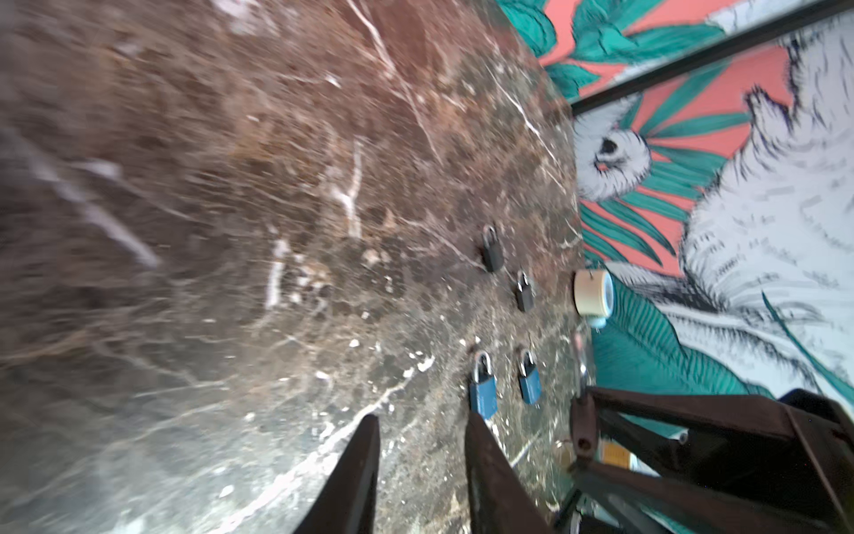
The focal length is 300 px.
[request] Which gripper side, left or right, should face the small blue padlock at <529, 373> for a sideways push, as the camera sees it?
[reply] Right
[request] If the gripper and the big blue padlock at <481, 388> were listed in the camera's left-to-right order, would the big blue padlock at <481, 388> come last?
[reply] Yes
